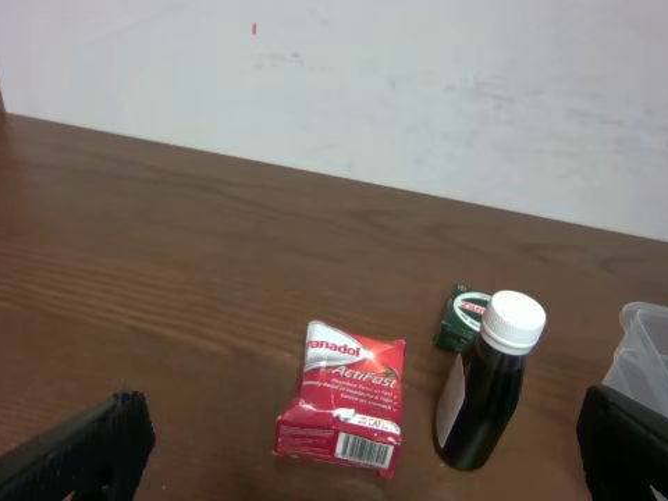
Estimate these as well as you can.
Compared with point x=245, y=464, is point x=512, y=330 closer to the camera?
[A] Yes [B] No
A
I need the actual distance from point x=41, y=131 to point x=437, y=383, not the on-screen one.
[A] 2.664 meters [B] 1.278 meters [C] 0.614 meters [D] 5.551 meters
C
What's the depth to point x=41, y=131?
[A] 0.625 meters [B] 0.144 meters [C] 0.300 meters [D] 1.302 meters
A
Depth-wise, which is further back, point x=578, y=394 or point x=279, y=167?
[A] point x=578, y=394 [B] point x=279, y=167
B
nearer the camera? point x=437, y=383 or point x=230, y=144
[A] point x=230, y=144 [B] point x=437, y=383
B
What distance is there between point x=230, y=144 and point x=279, y=167?
[A] 0.153 meters [B] 0.075 meters
B
